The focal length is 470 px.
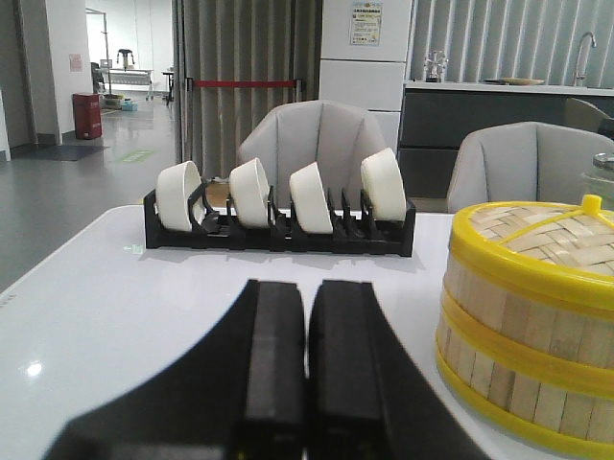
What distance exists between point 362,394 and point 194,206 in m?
0.689

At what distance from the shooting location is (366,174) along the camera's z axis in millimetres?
723

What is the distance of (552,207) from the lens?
0.429 metres

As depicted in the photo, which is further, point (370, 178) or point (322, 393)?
point (370, 178)

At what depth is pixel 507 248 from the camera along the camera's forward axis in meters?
0.368

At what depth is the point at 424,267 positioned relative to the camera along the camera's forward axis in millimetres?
680

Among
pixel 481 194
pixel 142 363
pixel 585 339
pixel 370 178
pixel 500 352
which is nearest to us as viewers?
pixel 585 339

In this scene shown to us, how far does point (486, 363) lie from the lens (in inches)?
15.01

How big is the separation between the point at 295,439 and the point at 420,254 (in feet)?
2.228

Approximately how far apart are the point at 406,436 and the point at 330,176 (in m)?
1.461

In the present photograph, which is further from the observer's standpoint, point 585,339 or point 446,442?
point 585,339

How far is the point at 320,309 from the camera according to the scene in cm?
10.1

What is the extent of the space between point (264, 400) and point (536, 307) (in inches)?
12.57

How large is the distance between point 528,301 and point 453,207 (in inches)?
26.23

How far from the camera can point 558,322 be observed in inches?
13.17

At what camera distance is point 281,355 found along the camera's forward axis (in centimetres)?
8.6

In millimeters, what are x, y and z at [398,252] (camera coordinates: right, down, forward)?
(138, 66, 713)

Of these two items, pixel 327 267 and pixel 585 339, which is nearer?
pixel 585 339

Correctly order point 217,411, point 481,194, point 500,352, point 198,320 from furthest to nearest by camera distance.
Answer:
point 481,194 > point 198,320 > point 500,352 > point 217,411

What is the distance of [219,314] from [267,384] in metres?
0.469

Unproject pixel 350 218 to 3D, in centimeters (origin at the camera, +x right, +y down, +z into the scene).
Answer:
(7.2, 1.7, 79.1)

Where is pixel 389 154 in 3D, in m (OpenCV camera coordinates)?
(0.125, -0.083, 0.725)

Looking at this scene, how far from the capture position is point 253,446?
0.073m
